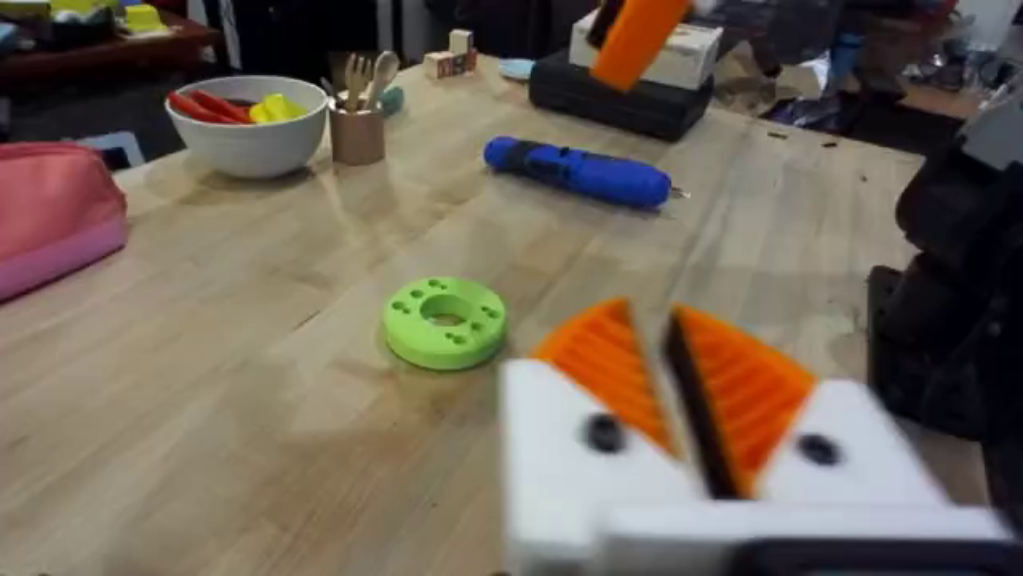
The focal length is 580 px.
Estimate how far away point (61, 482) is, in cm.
31.0
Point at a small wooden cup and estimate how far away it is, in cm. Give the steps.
Pixel: (357, 127)
Edge pixels: (355, 112), (358, 164)
Apparent span = sqrt((358 - 355)^2 + (164 - 112)^2) = 52 px
Physical span: about 5.5 cm
Distance from the camera = focal length * physical span / apparent span = 580 * 5.5 / 52 = 61.3 cm
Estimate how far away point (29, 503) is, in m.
0.299
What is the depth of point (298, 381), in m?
0.382
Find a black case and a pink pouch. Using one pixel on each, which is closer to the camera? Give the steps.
Black case: pixel (656, 111), depth: about 76.6 cm
Pink pouch: pixel (61, 197), depth: about 43.9 cm
Depths: 43.9 < 76.6
Closer: pink pouch
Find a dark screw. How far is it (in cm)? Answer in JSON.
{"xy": [819, 448], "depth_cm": 10.8}
